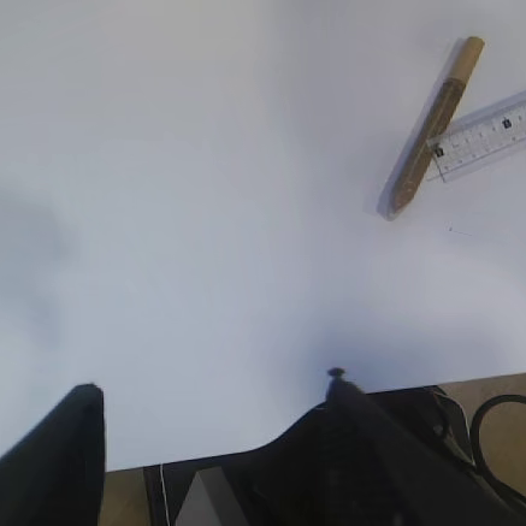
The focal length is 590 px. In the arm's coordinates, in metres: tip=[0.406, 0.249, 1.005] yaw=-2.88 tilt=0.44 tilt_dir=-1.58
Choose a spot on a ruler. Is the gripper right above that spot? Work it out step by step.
Ruler: pixel (484, 137)
Going straight down, the gripper lands at: (156, 343)
Error right in the image: about 0.212 m
Error up in the image: about 0.135 m
Image right, in the arm's axes = (cos(yaw), sin(yaw)) = (cos(-2.88), sin(-2.88)) = (-0.966, -0.259)
Image up, in the arm's axes = (-sin(yaw), cos(yaw)) = (0.259, -0.966)
Move = error right * image right + error up * image up = 0.212 * (-0.966, -0.259) + 0.135 * (0.259, -0.966) = (-0.170, -0.185) m
Goal = tip + move = (0.406, 0.249) + (-0.170, -0.185) = (0.236, 0.064) m
Length of the move = sqrt((-0.170)^2 + (-0.185)^2) = 0.251 m
Lined up (within 0.02 m)? 0.251 >= 0.02, so no
